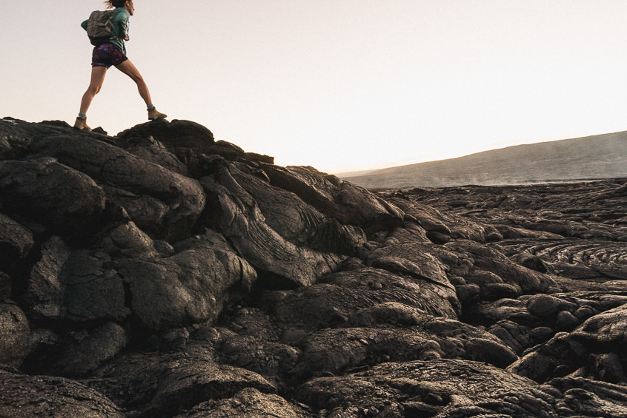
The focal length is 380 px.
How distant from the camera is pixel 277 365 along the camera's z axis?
3.86m

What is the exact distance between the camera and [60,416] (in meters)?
2.68

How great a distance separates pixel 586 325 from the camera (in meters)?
3.98

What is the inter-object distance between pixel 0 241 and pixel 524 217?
40.1ft

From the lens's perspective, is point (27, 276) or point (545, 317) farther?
point (545, 317)

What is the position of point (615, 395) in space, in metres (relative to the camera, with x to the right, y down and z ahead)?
(2.37, 1.46, 2.98)

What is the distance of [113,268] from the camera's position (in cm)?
409

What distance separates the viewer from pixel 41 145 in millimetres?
4942

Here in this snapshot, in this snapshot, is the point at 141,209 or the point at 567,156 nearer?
the point at 141,209

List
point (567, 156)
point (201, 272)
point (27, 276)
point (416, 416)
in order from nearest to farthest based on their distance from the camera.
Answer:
point (416, 416) → point (27, 276) → point (201, 272) → point (567, 156)

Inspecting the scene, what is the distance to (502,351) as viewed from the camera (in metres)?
4.08

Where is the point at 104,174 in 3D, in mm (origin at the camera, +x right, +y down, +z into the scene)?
(-2624, -428, 4890)

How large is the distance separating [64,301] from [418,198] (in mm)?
17189

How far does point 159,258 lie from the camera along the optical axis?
4438mm

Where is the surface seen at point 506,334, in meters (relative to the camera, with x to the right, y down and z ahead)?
(2.37, 1.55, 4.69)

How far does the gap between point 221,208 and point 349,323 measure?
2436 millimetres

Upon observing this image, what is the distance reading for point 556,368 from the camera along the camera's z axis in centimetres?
360

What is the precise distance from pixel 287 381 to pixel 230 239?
2.26 meters

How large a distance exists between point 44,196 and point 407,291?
4.56m

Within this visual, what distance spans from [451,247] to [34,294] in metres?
6.59

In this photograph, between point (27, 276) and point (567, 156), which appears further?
point (567, 156)

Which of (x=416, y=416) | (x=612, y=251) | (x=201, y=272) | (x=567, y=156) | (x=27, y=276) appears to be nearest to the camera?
(x=416, y=416)

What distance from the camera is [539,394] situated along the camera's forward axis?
10.1 ft
